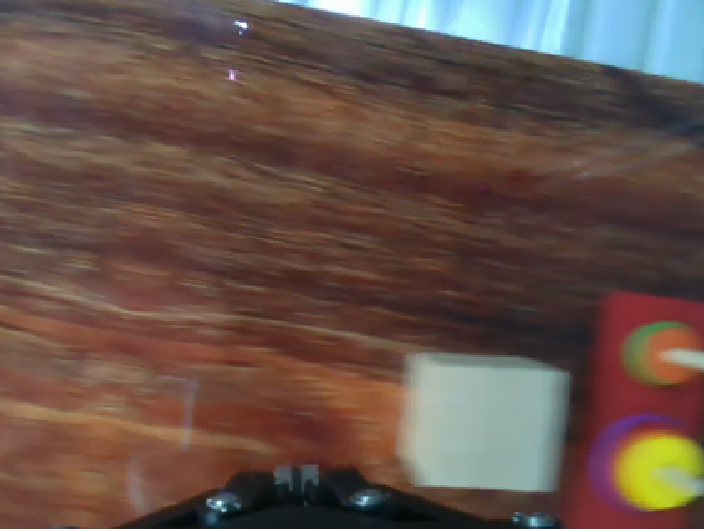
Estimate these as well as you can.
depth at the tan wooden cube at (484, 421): 0.367 m.
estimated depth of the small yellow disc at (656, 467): 0.401 m.
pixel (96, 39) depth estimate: 0.405 m.
